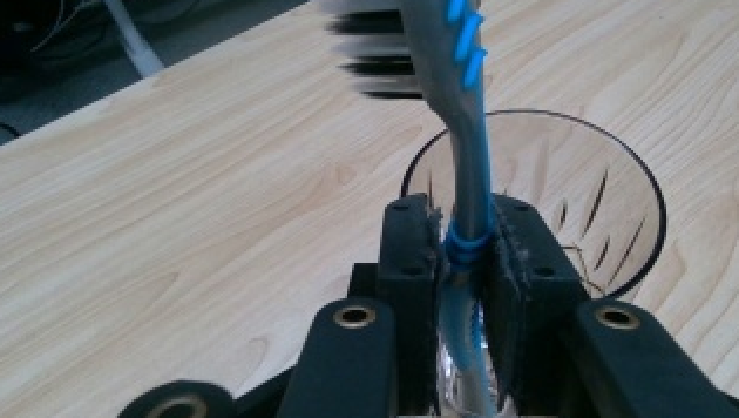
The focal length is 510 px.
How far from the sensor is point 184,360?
0.241 m

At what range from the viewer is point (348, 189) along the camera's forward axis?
0.292 metres

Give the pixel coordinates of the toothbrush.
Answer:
(470, 127)

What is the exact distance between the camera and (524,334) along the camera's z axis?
0.251ft

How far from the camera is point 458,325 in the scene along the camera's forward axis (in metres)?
0.103

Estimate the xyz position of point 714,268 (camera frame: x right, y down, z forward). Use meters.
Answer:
(0.166, 0.029, 0.232)

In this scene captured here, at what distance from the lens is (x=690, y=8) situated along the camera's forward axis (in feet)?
1.182

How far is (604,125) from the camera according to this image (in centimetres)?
29.8

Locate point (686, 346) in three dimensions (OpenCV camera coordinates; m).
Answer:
(0.139, 0.060, 0.213)

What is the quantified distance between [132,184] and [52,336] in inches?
3.82

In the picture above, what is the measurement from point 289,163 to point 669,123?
9.06 inches

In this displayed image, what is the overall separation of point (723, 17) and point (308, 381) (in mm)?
423

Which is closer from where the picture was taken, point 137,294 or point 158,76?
point 137,294

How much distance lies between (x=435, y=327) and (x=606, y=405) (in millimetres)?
30

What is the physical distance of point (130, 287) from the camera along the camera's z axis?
0.884 ft

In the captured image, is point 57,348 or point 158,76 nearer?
point 57,348

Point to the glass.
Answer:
(599, 210)

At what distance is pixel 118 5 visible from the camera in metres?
1.416

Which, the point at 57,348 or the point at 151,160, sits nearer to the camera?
the point at 57,348
